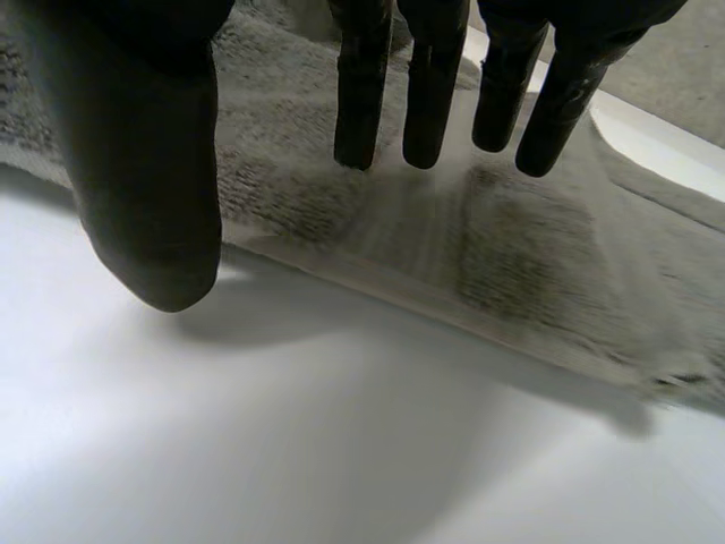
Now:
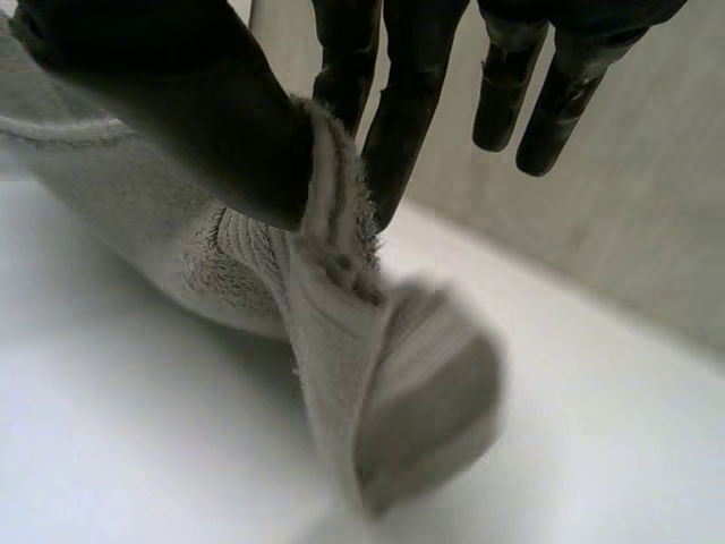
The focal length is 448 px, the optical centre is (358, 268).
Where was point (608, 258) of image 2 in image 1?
out of view
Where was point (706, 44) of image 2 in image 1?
out of view
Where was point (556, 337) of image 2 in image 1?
out of view
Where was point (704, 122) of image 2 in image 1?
out of view
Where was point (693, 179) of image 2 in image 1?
out of view
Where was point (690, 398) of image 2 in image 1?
out of view
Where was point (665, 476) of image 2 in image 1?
out of view
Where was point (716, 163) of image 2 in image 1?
out of view
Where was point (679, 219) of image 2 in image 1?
out of view
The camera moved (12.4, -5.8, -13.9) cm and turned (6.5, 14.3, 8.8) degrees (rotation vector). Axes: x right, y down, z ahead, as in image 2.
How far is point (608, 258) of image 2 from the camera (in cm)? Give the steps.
In image 1: out of view, so can't triangulate
Estimated depth: about 61.8 cm
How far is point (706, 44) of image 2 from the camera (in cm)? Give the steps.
In image 1: out of view, so can't triangulate
Estimated depth: about 50.9 cm
